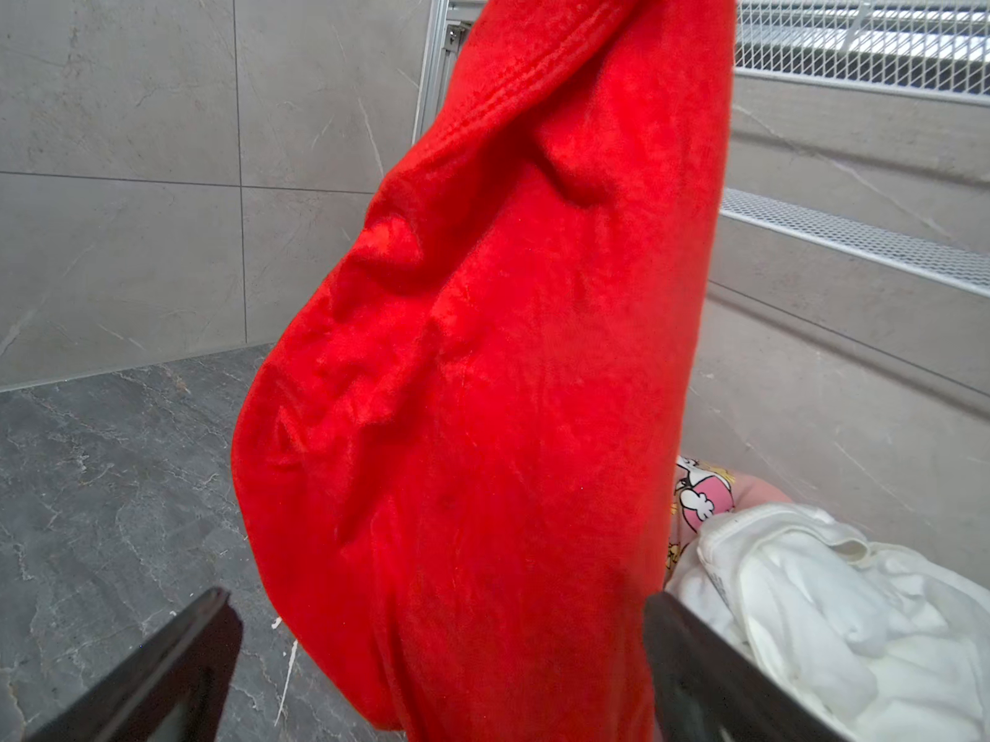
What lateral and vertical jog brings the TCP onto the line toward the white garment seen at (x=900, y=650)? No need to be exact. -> 0.25 m right; 0.14 m down
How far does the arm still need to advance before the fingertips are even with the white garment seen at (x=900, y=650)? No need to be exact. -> 0.07 m
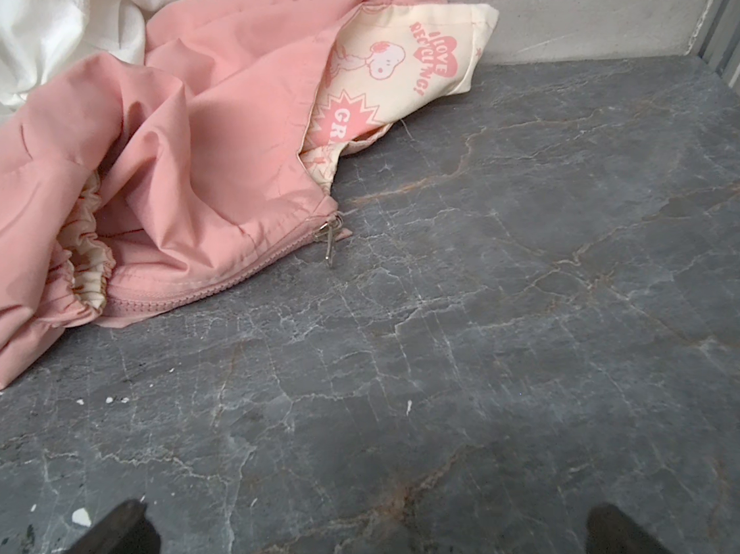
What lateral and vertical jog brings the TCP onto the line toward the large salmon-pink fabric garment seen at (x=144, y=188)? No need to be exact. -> 0.11 m left; 0.03 m up
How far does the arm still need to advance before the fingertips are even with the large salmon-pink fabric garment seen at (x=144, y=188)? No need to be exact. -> 0.14 m
